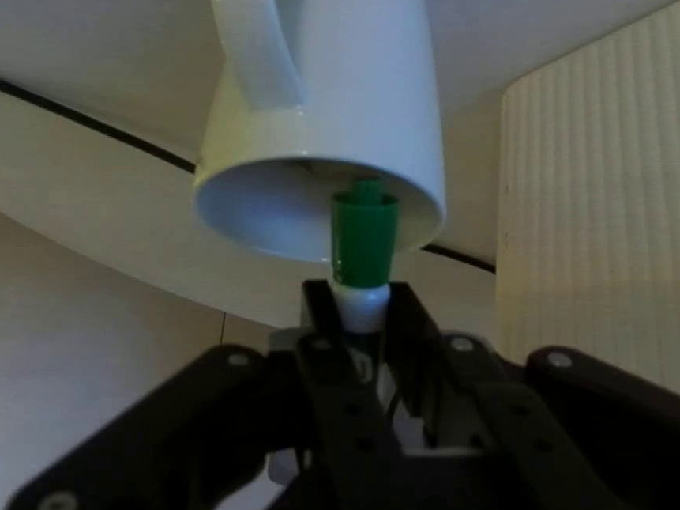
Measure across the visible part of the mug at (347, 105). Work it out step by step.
True size ≈ 7.3 cm
Edges: (212, 105), (437, 105)
Size in pixels = 437 − 212 = 225 px
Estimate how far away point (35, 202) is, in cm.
48.6
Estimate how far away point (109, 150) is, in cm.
39.4
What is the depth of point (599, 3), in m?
0.23
